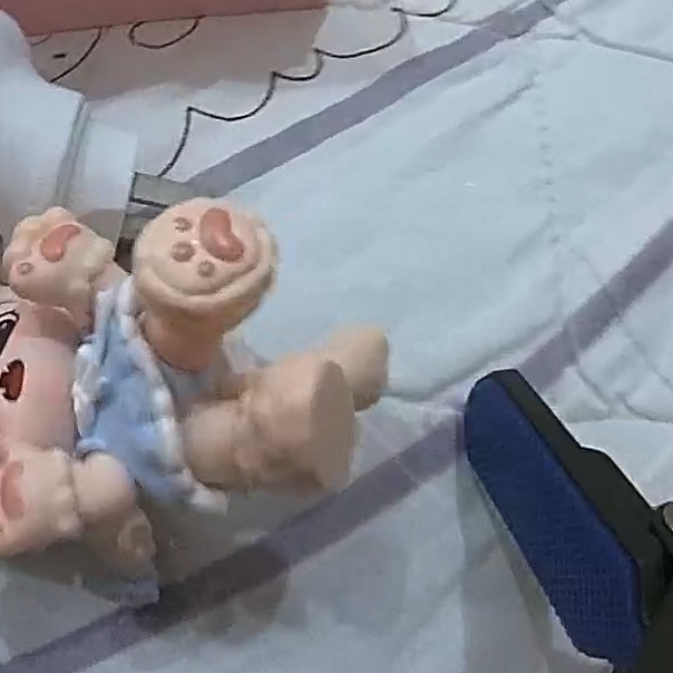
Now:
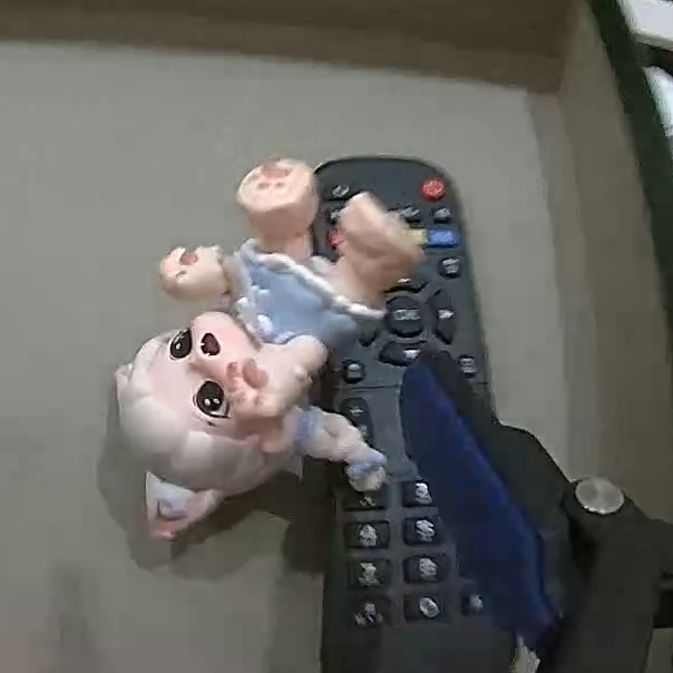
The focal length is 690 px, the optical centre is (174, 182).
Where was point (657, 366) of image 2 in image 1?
out of view
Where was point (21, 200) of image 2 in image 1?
out of view
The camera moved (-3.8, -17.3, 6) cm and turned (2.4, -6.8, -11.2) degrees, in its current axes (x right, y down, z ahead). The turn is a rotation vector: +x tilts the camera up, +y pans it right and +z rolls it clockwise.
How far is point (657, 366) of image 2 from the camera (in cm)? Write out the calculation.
In image 1: out of view, so can't triangulate
Estimated depth: about 12.8 cm
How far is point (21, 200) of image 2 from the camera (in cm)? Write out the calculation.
In image 1: out of view, so can't triangulate
Estimated depth: about 21.3 cm
